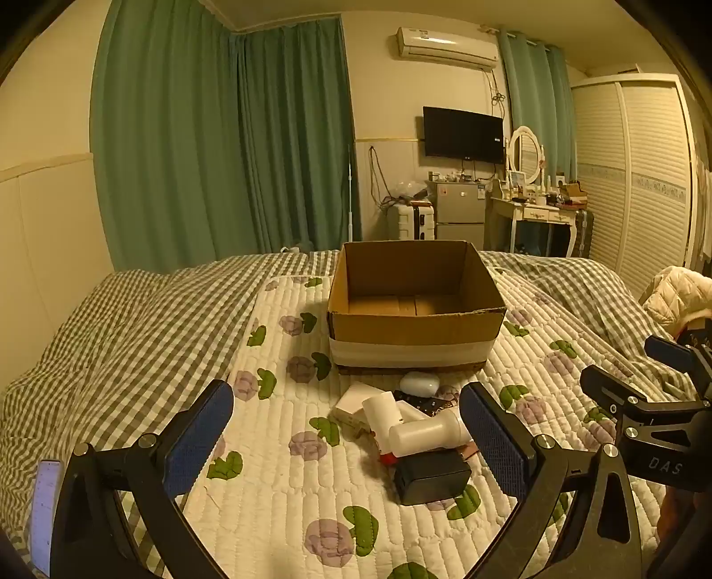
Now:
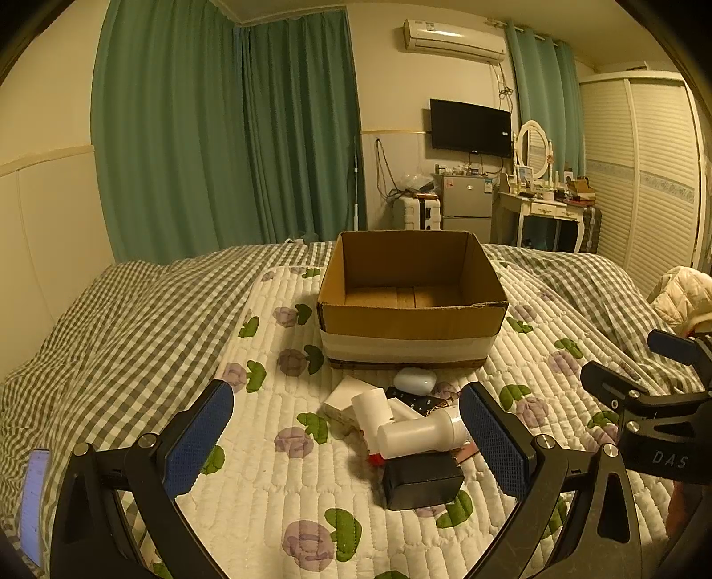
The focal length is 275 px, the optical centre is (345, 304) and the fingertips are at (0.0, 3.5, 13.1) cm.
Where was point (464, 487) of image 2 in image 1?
[471, 482]
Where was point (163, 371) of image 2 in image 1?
[176, 380]
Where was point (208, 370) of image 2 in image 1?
[219, 378]
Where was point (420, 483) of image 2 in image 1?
[430, 478]
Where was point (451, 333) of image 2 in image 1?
[452, 339]
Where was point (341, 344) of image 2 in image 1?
[348, 351]
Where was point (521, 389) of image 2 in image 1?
[520, 388]
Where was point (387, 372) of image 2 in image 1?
[392, 377]
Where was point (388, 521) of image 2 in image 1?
[402, 517]
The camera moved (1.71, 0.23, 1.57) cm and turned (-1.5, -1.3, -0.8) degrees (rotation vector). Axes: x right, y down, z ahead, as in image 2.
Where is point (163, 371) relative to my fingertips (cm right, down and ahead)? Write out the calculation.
Same point in image 1: (176, 380)
Lens distortion: too large to triangulate
Depth ~ 24.9 cm
Right of the camera ~ -20.2 cm
Down from the camera ~ 7.4 cm
Offset = (right, down, depth) - fingertips = (-20.2, 7.4, 24.9) - (0.0, 3.5, 13.1) = (-20.2, 3.9, 11.8) cm
If I closed now, would that point be between the fingertips? no
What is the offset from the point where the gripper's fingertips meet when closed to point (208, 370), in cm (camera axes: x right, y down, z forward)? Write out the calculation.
Same point in image 1: (219, 378)
Lens distortion: too large to triangulate
Depth ~ 30.0 cm
Right of the camera ~ -16.8 cm
Down from the camera ~ 8.0 cm
Offset = (right, down, depth) - fingertips = (-16.8, 8.0, 30.0) - (0.0, 3.5, 13.1) = (-16.8, 4.5, 16.9) cm
If I closed now, would that point be between the fingertips? no
